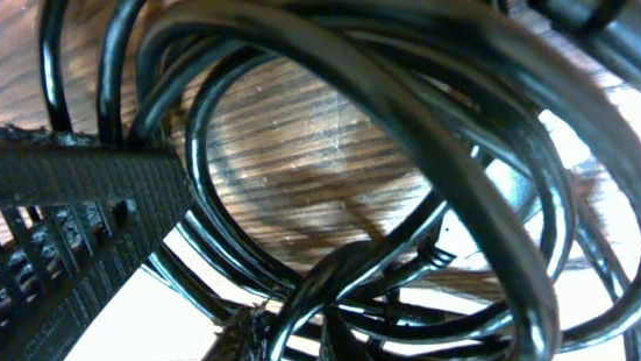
the spot at (8, 11) observed depth = 3.4in
Euclidean the spot at (186, 328)–the spot at (123, 165) = 5.2in
Euclidean distance the spot at (92, 0) to the spot at (8, 11) = 1.0in
the spot at (150, 331) camera distance = 7.6in
farther object (the spot at (92, 0) | the spot at (186, 328)) = The spot at (186, 328)
the spot at (123, 165) distance to camera = 2.9in
